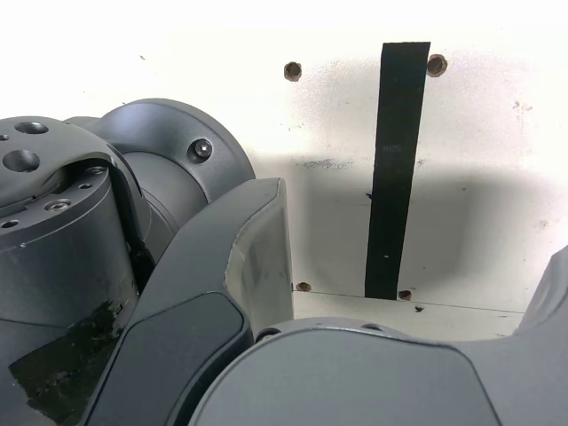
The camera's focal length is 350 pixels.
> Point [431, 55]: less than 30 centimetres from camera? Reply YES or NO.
YES.
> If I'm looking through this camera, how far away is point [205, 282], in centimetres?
Around 7.8 centimetres.
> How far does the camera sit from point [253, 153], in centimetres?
Around 18.9 centimetres.
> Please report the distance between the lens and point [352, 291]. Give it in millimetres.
Around 225 millimetres.
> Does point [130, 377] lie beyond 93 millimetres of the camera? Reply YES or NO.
NO.
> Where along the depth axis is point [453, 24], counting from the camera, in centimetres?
Around 14.3 centimetres.
